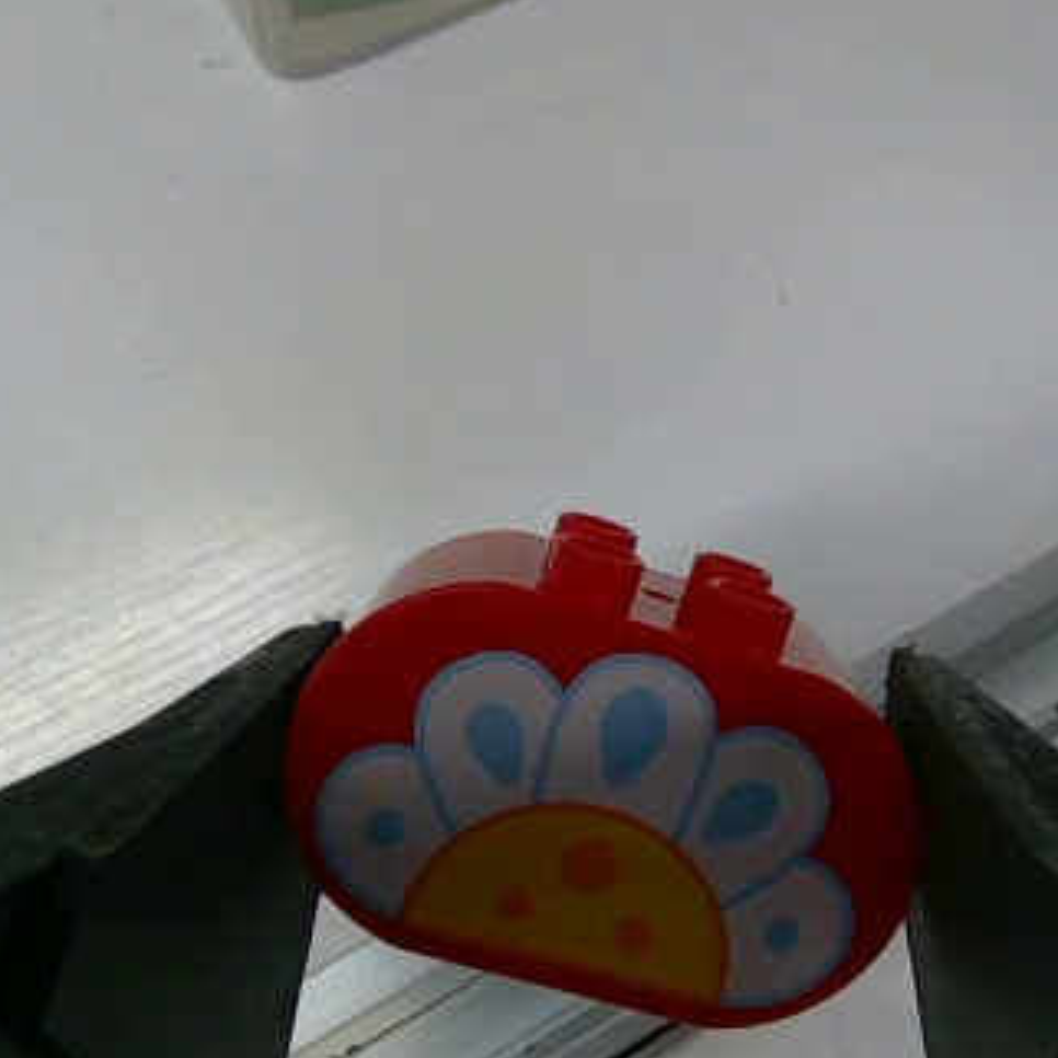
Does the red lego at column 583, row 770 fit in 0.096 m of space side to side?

yes

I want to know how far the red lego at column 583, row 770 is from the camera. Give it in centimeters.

12.5 cm

